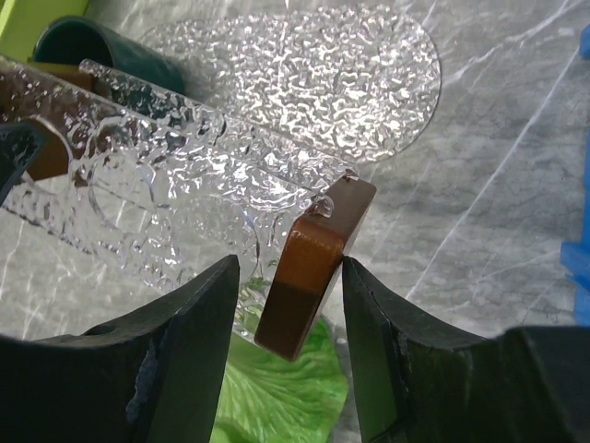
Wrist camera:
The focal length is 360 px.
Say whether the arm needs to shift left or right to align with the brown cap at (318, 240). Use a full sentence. To reach the brown cap at (318, 240), the hand has to go right.
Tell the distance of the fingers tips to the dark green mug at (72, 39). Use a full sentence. The distance separating the dark green mug at (72, 39) from the fingertips is 27.0 cm.
